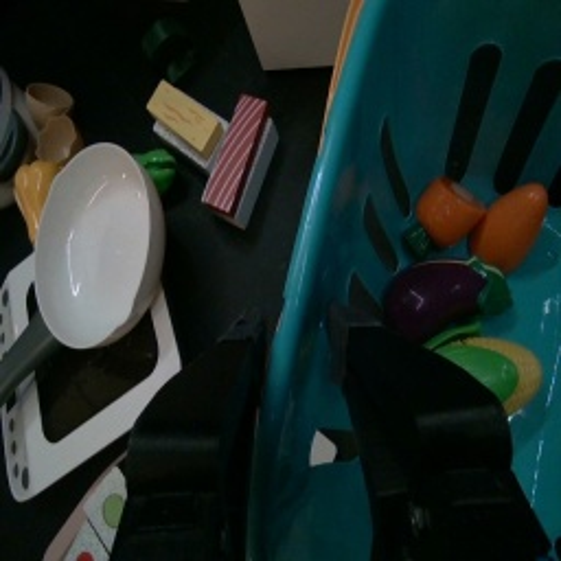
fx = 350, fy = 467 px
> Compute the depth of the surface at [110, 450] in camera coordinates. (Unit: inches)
The surface at [110, 450] sits about 10.9 inches away.
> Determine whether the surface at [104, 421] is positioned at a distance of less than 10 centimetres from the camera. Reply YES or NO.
NO
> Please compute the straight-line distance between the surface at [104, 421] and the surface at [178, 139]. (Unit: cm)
Looks like 19.1 centimetres.
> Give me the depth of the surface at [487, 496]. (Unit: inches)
2.7 inches or so.
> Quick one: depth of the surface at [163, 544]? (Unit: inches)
Close to 2.6 inches.
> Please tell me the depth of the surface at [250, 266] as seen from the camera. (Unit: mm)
Around 290 millimetres.
